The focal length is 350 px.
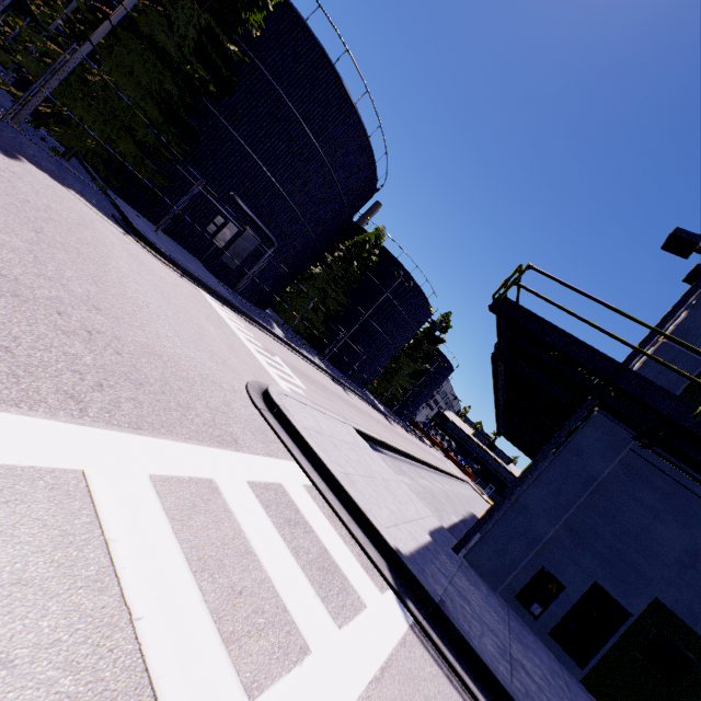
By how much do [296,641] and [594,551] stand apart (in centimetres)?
814

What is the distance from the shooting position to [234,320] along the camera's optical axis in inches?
537

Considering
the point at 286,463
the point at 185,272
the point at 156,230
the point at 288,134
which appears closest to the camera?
the point at 286,463

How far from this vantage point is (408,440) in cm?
3173

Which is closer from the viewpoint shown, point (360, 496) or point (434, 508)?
point (360, 496)

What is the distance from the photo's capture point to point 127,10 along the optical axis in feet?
36.1

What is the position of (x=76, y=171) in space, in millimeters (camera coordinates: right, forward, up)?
(-10256, 13102, 6694)

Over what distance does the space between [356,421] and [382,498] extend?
9.01m

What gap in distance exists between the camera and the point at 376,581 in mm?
4797

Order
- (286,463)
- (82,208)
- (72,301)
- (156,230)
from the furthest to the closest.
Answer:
(156,230) > (82,208) > (286,463) > (72,301)

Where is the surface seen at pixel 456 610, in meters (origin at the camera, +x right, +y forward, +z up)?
(1.62, 5.36, -3.97)

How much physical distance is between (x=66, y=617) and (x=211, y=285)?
45.8 ft

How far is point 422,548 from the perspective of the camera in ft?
21.9

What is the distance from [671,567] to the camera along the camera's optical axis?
24.3 ft

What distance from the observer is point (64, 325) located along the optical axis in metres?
4.09

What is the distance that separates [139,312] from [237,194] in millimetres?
14283

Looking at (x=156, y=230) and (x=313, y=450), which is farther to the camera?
(x=156, y=230)

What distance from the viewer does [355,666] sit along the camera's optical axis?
10.3ft

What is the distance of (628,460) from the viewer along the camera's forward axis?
27.3 ft

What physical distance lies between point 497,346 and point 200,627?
9.53 m

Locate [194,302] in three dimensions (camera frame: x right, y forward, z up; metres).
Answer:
(-4.72, 10.60, 1.44)

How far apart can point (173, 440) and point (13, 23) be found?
34629mm

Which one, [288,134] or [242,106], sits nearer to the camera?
[242,106]
